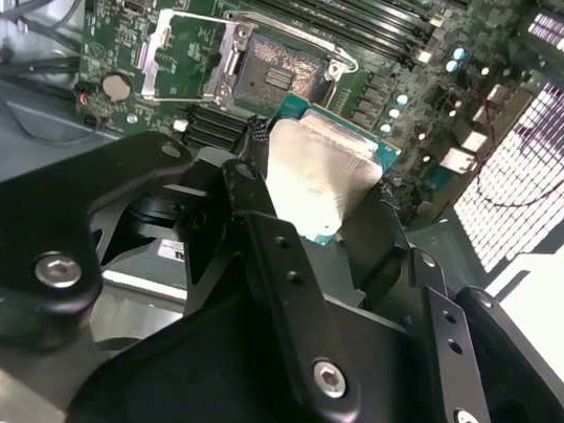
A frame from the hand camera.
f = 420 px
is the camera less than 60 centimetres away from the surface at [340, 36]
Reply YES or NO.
YES.
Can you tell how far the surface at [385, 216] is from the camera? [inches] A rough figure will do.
About 5 inches.
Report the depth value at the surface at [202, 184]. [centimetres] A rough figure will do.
About 11 centimetres.
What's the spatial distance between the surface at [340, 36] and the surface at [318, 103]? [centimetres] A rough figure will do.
About 5 centimetres.
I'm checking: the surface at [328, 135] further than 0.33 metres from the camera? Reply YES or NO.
NO.
